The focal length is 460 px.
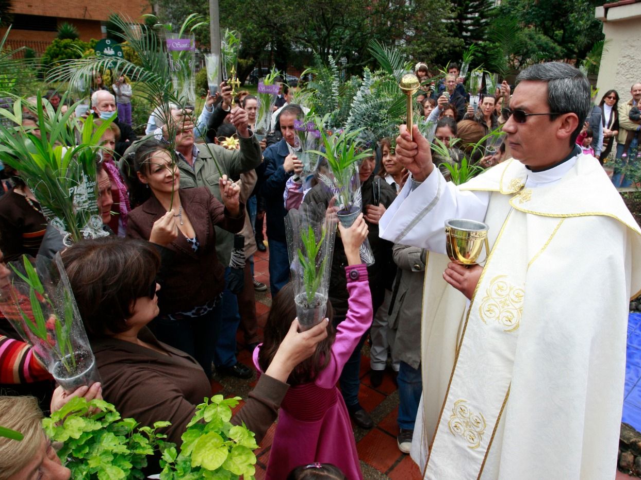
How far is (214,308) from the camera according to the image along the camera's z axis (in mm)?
2991

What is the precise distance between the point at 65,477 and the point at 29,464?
102 millimetres

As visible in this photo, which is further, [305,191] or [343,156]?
[305,191]

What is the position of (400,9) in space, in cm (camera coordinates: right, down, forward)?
(347, -1001, 2010)

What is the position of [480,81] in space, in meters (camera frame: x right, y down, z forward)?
(2.77, -2.75, 8.04)

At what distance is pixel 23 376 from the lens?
5.48 feet

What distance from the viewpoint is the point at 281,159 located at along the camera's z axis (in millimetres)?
4399

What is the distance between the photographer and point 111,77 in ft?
24.5

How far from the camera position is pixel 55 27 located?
3036 centimetres

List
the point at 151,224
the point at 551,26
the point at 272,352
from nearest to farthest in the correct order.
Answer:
the point at 272,352 → the point at 151,224 → the point at 551,26

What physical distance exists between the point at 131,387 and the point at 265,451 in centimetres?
178

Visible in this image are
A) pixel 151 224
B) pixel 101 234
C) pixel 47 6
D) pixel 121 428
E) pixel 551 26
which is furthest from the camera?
pixel 47 6

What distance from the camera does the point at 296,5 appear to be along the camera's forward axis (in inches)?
775

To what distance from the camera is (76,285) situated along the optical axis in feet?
5.32

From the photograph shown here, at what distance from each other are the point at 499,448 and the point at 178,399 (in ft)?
4.49

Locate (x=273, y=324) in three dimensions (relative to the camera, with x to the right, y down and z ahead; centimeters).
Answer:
(-20, 36, 196)

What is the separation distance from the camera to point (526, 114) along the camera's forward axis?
6.24 ft

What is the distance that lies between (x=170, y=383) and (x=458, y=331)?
1411 millimetres

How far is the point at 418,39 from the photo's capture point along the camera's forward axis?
20.1 meters

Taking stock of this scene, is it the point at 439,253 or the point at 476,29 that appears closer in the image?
the point at 439,253

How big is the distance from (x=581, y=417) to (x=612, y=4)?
36.8 feet

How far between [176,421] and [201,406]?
22 cm

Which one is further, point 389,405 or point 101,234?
point 389,405
